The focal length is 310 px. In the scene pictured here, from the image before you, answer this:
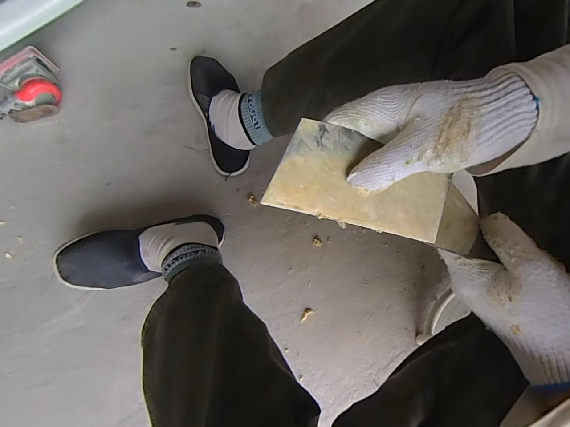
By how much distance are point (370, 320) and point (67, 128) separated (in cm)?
69.7

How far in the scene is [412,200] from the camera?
0.25m

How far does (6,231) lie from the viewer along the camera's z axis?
0.57 meters

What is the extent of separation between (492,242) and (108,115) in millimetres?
701

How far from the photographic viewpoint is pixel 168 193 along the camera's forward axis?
1.965ft

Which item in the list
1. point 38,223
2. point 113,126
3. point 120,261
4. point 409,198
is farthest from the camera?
point 113,126

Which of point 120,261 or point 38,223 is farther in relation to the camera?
point 38,223

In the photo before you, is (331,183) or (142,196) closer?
(331,183)

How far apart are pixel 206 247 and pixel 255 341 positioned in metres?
0.18

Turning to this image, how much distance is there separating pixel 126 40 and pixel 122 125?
0.22 meters

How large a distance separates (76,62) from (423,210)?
78.9 cm

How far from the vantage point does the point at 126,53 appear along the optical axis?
2.269 ft

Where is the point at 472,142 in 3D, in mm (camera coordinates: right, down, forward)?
(122, -46, 204)

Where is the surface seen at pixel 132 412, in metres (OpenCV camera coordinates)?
(-0.235, 0.308, 0.486)

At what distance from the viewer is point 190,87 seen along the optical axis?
61.8 centimetres

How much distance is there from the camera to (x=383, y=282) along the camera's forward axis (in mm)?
545

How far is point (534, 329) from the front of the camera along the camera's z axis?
0.24m

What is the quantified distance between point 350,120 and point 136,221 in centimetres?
48.3

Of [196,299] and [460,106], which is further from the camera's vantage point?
[196,299]

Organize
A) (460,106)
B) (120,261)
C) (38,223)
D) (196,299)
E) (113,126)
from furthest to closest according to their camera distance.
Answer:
1. (113,126)
2. (38,223)
3. (120,261)
4. (196,299)
5. (460,106)

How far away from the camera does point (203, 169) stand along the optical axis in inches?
24.13

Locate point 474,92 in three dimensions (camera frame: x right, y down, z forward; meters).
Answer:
(0.125, -0.080, 0.207)

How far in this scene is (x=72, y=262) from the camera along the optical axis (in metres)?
0.48
